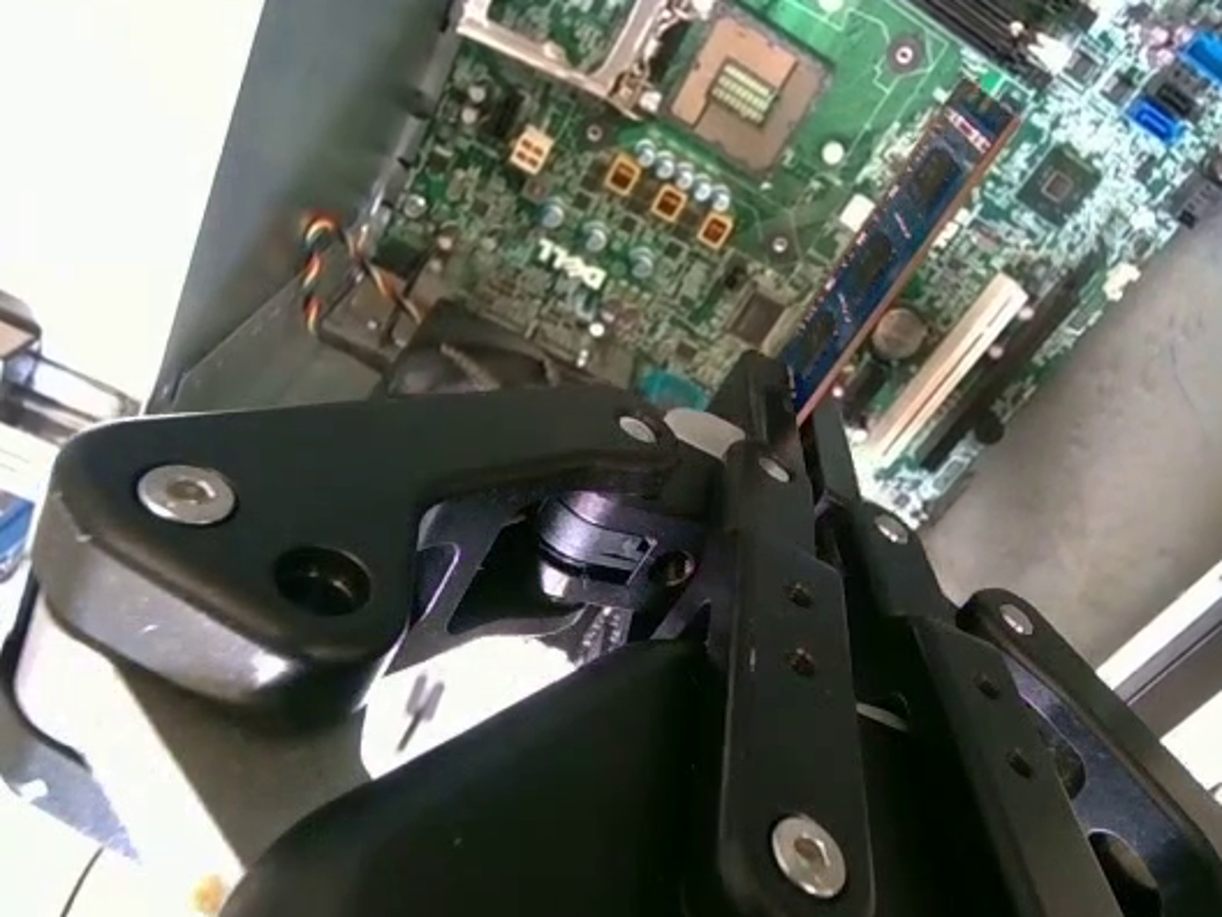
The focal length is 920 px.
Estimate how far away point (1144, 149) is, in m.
0.313
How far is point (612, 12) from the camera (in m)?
0.290
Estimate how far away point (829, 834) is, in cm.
6.6
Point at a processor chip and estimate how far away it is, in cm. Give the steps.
Position in the image: (748, 89)
Endpoints: (712, 144), (779, 38)
Span in pixels = sqrt((779 - 712)^2 + (144 - 38)^2) = 125 px
Real span ≈ 4.0 cm
Distance = focal length * real span / span in pixels = 920 * 4.0 / 125 = 29.4 cm
